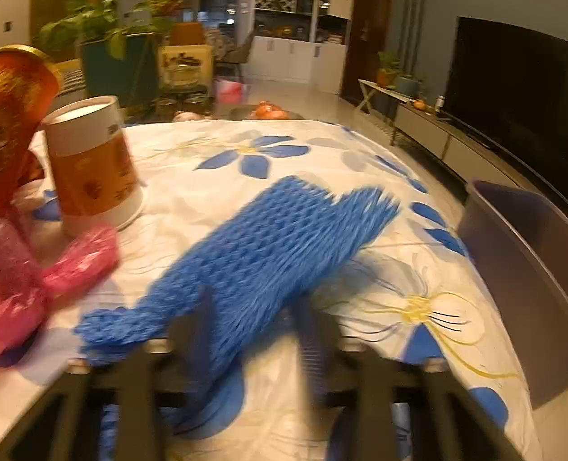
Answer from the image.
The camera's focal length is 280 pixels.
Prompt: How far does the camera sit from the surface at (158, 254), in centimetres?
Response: 14.4

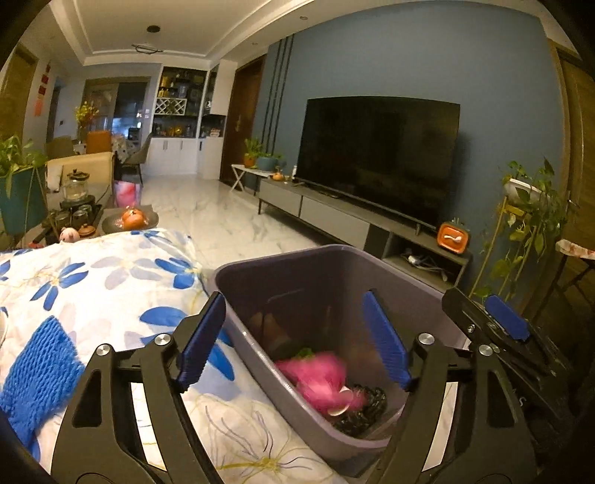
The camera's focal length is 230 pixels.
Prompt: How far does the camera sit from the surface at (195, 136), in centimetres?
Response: 395.6

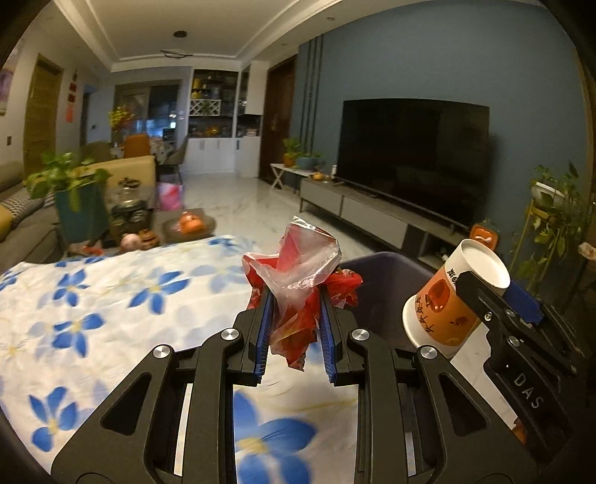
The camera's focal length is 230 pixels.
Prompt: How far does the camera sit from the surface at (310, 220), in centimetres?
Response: 223.9

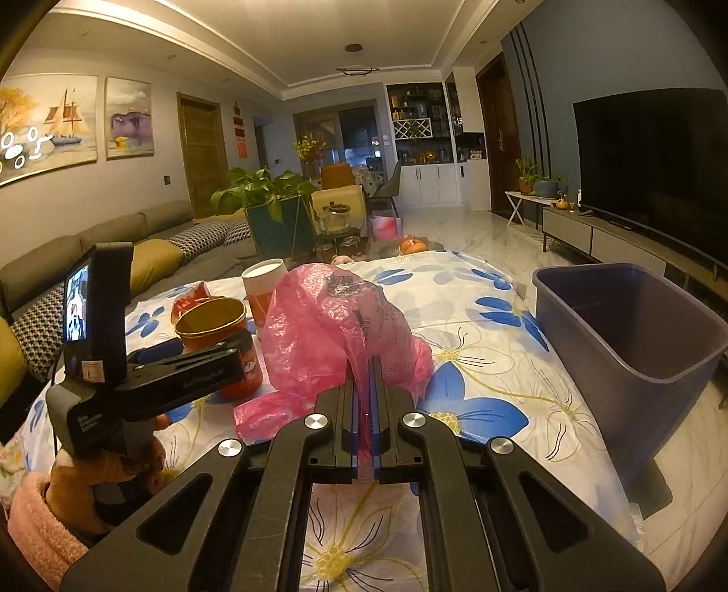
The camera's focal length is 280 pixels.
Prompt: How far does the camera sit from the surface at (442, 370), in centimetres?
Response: 20.4

